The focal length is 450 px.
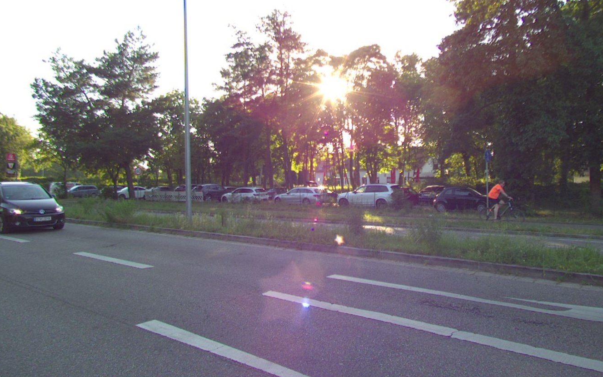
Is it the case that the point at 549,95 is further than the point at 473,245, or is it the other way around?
the point at 549,95

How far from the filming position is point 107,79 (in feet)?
129

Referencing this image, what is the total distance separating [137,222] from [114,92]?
27.3 meters

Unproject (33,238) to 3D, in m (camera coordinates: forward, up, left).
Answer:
(13.31, -1.39, 7.70)

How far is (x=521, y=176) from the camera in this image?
79.8ft

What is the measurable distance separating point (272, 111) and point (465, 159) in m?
20.4

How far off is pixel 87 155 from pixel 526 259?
120 feet

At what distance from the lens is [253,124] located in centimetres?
4752

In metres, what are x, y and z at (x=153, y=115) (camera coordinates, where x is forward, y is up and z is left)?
(44.61, 6.90, 14.41)

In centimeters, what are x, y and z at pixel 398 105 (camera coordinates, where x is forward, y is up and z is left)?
(4525, 808, -975)

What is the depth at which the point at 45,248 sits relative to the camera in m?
11.0

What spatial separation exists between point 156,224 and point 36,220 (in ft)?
12.5

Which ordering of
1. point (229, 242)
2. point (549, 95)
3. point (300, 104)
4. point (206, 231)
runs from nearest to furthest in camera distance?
point (229, 242)
point (206, 231)
point (549, 95)
point (300, 104)

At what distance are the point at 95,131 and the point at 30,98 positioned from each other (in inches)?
229

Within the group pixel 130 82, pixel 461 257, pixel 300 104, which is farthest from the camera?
pixel 300 104

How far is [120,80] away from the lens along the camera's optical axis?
3998 cm

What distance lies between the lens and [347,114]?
47320 mm

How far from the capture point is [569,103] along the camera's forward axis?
22582 millimetres

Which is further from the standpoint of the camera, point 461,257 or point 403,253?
point 403,253

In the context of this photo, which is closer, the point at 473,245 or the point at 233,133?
the point at 473,245

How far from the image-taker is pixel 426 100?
41805 mm

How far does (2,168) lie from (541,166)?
70768 millimetres

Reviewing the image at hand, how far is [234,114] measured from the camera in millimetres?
53390
